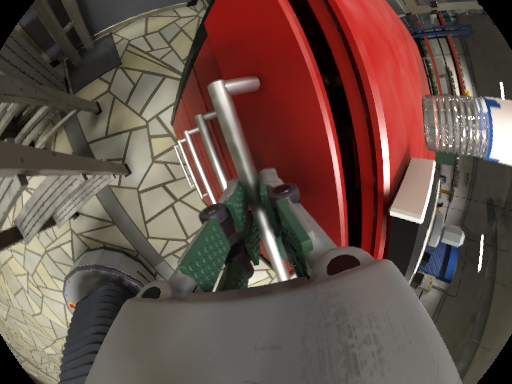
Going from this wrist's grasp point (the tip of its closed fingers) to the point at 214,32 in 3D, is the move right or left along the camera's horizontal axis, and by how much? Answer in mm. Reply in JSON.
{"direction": "left", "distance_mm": 42}

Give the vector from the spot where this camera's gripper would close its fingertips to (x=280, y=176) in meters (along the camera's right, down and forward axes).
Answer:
(0.017, -0.028, 0.016)

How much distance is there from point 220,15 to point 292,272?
255 mm

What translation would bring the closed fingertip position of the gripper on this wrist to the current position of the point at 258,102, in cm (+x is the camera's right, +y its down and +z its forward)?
(-0.1, -8.2, -0.7)

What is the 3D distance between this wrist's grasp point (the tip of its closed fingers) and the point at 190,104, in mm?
306

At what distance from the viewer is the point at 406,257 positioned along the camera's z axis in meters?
0.079

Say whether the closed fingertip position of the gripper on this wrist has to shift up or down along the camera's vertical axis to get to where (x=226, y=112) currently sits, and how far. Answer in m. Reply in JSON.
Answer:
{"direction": "up", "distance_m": 0.064}

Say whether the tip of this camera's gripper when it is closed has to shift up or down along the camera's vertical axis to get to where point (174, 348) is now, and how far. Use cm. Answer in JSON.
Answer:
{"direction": "down", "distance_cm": 1.8}

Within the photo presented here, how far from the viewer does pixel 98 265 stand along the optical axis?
0.507 meters

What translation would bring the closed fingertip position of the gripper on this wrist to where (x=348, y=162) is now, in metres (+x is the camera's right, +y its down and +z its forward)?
(0.149, -0.063, 0.131)

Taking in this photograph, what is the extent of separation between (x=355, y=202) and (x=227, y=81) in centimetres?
29.6

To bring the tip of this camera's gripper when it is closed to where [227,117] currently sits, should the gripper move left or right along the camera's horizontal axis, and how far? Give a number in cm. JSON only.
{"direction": "left", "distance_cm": 2.1}

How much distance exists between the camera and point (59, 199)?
261 millimetres

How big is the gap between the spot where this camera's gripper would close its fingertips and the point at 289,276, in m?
0.081

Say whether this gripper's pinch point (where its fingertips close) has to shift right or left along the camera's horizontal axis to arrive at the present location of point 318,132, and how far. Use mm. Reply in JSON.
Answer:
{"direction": "right", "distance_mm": 32}

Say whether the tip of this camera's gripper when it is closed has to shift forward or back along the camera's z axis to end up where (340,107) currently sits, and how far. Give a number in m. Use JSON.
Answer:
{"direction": "forward", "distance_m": 0.089}

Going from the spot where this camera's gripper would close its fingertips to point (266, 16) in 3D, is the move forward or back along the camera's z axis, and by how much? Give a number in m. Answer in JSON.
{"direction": "back", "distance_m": 0.060}

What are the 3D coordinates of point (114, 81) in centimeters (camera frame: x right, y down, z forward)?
(-74.3, -58.0, 58.0)

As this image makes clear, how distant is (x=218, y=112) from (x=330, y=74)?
21.7 centimetres

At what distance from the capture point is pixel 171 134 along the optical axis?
0.814 m
